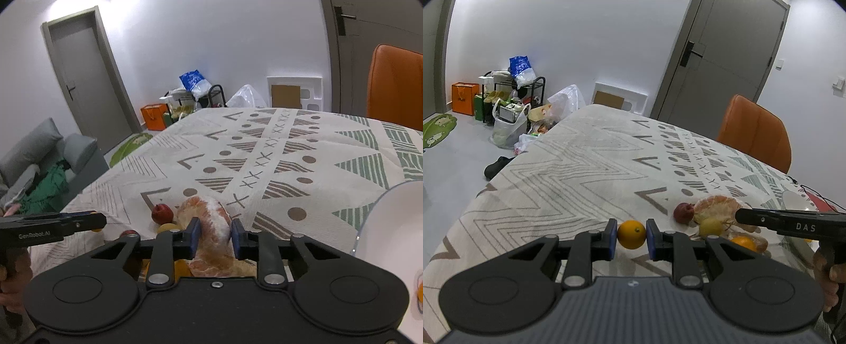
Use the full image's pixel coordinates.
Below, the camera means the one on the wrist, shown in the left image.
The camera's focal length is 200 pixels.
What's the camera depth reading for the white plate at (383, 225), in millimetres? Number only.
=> 113
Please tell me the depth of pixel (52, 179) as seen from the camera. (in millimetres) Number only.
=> 1169
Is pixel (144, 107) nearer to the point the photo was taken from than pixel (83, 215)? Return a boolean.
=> False
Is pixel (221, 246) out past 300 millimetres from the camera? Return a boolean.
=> False
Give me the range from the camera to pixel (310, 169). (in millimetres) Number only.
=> 221
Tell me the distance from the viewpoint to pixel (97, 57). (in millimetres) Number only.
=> 1894
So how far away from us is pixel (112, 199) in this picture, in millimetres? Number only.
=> 272
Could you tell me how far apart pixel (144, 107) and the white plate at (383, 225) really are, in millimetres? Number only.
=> 2771
